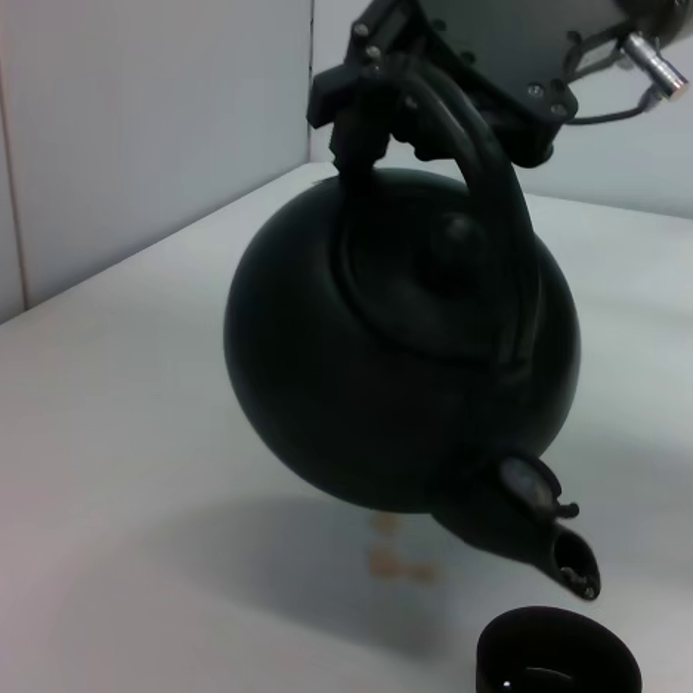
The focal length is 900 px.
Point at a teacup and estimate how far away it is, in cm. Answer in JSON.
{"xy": [557, 668], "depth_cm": 30.8}
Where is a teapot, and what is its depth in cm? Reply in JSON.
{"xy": [384, 368], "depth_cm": 26.9}
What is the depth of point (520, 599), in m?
0.353
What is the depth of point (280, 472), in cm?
42.1
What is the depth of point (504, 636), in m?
0.294
